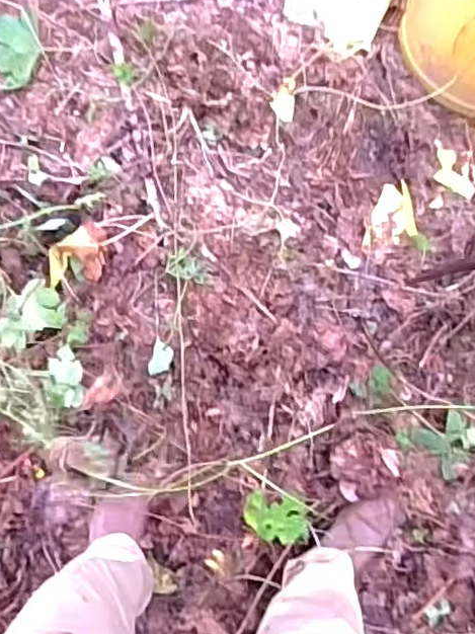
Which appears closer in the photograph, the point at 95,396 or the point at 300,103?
the point at 95,396

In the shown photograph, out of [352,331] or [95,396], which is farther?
[352,331]

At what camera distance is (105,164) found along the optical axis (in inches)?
44.27

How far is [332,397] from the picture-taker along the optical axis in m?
1.149

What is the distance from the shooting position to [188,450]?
108.3 cm

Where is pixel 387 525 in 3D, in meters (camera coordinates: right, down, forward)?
(0.278, 0.388, 1.152)

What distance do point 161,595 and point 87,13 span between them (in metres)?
1.120

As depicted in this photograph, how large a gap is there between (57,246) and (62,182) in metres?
0.120

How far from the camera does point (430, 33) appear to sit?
3.858 feet

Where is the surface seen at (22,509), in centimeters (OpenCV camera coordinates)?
(-39.1, 35.2, 108.6)

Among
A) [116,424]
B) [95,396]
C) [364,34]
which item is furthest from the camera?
[364,34]

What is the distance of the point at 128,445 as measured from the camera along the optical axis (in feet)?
3.701

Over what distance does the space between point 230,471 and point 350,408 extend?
0.255 m

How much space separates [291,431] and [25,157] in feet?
2.362

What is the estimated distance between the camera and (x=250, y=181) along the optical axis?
3.993 ft

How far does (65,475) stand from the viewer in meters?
1.080

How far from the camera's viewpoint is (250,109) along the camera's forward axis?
1204 millimetres

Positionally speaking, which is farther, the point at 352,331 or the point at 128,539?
the point at 352,331

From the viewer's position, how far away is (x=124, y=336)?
1.137 meters

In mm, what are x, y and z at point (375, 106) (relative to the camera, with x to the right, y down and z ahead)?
(283, -433, 1262)

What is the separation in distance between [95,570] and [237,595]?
39.4 cm

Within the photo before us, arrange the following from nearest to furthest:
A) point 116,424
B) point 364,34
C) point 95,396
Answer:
1. point 95,396
2. point 116,424
3. point 364,34

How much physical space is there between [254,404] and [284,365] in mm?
91
